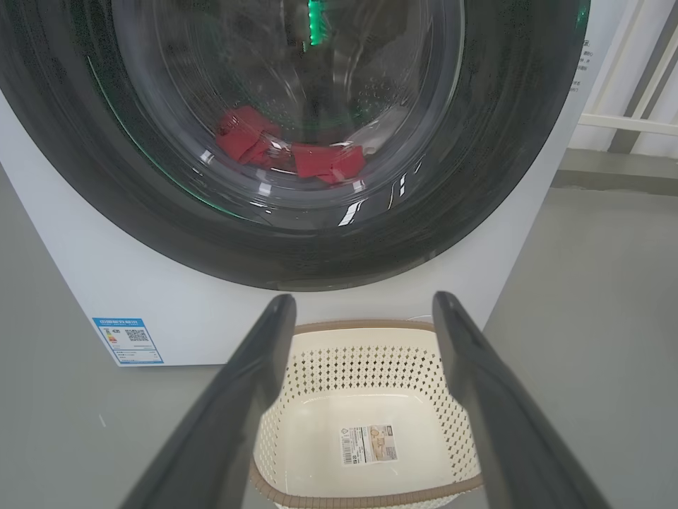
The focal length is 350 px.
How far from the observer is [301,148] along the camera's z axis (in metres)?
0.457

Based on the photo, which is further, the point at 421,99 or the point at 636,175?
the point at 636,175

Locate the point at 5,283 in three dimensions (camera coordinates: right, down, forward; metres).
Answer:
(-0.694, 0.061, 0.737)

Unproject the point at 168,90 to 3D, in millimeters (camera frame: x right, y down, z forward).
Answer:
(-186, -178, 381)

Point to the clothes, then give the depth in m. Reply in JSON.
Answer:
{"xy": [328, 161], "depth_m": 0.446}

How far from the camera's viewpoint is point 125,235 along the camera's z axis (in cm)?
42.6

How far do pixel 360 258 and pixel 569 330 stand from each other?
0.556m

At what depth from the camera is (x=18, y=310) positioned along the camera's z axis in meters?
0.687

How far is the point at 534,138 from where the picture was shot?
321mm

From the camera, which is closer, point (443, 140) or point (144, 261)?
point (443, 140)

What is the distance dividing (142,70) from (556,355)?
0.776 m

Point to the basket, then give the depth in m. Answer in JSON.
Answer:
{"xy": [307, 438], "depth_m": 0.515}

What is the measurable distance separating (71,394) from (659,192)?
1747 mm

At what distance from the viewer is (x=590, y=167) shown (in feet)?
3.878

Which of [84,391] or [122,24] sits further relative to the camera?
[84,391]

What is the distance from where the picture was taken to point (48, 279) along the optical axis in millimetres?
748

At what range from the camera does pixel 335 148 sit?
447mm

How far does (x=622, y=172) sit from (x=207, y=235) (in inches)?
56.12

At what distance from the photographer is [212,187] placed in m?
0.393
